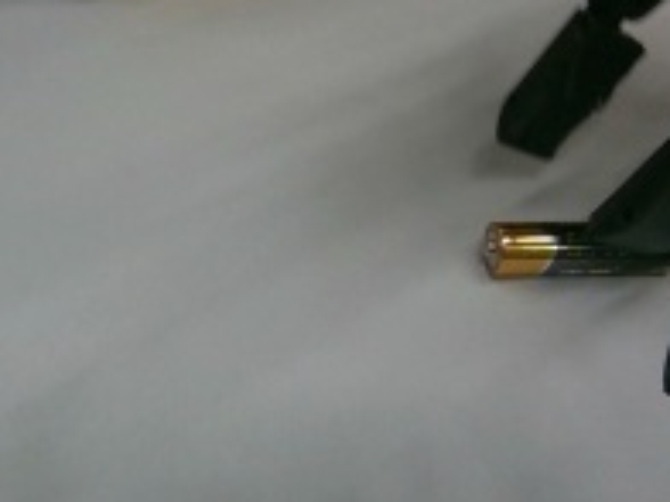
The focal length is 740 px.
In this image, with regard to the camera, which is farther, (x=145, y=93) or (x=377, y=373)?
(x=145, y=93)

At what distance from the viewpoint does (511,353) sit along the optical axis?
193 mm

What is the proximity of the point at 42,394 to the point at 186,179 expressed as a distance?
0.083 m

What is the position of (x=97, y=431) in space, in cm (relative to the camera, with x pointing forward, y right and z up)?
(16.5, -5.4, -4.1)

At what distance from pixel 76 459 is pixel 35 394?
0.067ft

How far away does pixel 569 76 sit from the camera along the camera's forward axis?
8.29 inches

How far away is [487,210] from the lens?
229 millimetres

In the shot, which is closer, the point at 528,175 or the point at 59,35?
the point at 528,175

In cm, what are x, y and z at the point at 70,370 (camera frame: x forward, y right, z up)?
(17.4, -6.4, -2.9)

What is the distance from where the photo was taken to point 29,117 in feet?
0.789

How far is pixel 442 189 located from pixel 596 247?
0.048m

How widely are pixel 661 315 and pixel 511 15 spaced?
0.510 ft

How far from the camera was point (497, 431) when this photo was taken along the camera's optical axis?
0.177m

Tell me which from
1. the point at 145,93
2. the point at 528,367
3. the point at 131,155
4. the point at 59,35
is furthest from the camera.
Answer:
the point at 59,35

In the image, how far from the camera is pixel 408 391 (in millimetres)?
182

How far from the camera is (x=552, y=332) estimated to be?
7.84 inches

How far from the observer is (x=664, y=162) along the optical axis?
19.3cm

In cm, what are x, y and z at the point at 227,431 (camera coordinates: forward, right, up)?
(16.9, -2.5, -4.1)

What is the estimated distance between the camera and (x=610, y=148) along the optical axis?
0.256 meters

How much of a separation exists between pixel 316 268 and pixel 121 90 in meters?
0.106

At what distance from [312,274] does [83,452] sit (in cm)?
7.6

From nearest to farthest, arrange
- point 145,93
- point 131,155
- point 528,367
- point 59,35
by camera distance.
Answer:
1. point 528,367
2. point 131,155
3. point 145,93
4. point 59,35
